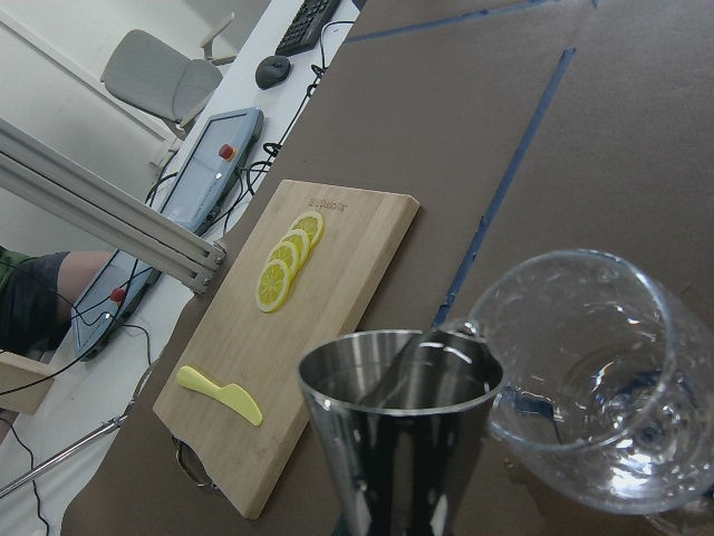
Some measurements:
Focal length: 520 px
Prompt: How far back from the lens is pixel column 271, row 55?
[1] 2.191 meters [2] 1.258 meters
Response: 2

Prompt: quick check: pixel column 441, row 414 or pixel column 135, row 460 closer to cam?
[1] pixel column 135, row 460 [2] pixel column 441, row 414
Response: 2

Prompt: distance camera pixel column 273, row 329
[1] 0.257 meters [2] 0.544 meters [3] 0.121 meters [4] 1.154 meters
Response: 2

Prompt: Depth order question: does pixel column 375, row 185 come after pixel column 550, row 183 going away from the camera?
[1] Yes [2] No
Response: 1

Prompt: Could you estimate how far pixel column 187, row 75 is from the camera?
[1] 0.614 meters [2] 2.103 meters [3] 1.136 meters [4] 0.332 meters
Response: 2

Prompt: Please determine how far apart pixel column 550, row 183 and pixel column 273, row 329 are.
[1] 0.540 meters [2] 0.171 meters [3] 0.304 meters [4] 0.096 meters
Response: 3

